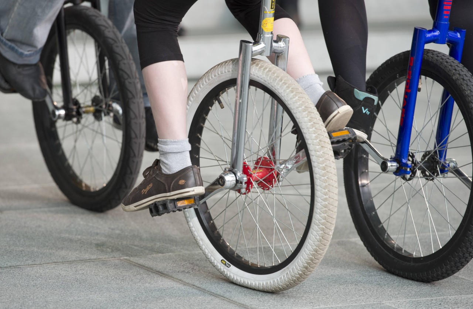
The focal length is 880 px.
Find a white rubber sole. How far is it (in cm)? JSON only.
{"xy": [164, 197], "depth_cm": 181.0}
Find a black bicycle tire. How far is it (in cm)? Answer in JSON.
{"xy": [129, 112], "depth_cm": 227.2}
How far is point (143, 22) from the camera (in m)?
1.79
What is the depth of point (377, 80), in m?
1.99
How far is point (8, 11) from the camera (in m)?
2.27
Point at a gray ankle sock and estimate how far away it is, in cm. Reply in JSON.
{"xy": [174, 154], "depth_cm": 180.7}
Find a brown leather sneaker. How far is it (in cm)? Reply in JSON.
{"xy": [163, 187], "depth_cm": 181.1}
